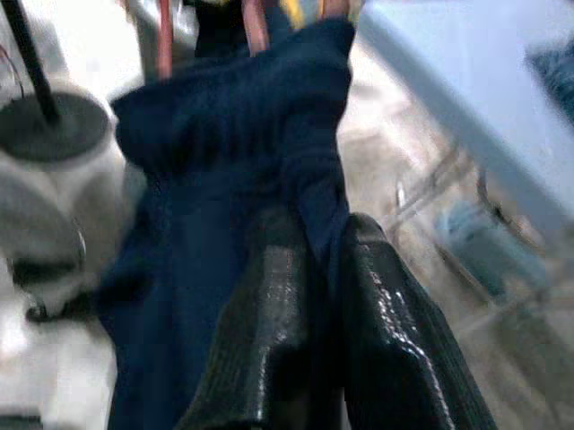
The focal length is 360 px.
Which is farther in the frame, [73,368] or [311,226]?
[73,368]

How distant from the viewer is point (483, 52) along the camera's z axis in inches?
20.29

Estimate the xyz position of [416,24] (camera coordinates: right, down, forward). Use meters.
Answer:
(0.174, -0.251, 0.488)

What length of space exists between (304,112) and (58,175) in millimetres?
1066

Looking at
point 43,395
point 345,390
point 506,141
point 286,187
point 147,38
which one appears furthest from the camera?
point 43,395

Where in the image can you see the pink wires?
(255, 21)

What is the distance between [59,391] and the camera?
2.497ft

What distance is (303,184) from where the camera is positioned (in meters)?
0.09

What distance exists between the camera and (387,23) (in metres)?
0.46

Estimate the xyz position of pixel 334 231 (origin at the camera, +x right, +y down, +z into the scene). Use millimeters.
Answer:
(10, 4, 78)

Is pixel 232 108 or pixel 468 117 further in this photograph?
pixel 468 117

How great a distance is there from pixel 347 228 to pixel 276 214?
1.5 cm

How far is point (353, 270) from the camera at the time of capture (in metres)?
0.07

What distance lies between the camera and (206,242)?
101 millimetres

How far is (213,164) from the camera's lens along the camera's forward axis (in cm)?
11.2

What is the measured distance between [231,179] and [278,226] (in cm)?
3.9

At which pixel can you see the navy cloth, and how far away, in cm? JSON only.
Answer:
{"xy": [234, 151], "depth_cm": 10.8}

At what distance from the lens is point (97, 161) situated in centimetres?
101.9
